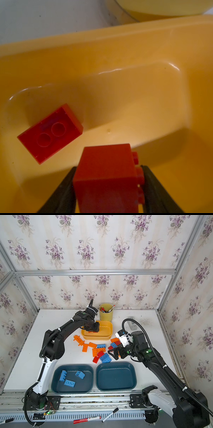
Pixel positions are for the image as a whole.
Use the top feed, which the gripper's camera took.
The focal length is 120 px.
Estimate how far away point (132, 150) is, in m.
0.152
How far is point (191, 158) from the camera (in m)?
0.155
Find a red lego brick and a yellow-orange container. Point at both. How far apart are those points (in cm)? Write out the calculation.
Red lego brick: pixel (105, 158), depth ≈ 8.5 cm
Yellow-orange container: pixel (210, 92), depth ≈ 13.0 cm
Offset in the image plane ≈ 12.2 cm
Depth offset = 13.0 - 8.5 = 4.5 cm
Straight-line distance = sqrt(offset in the image plane^2 + depth offset^2) = sqrt(12.2^2 + 4.5^2) = 13.0 cm
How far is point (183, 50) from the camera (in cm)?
11.9
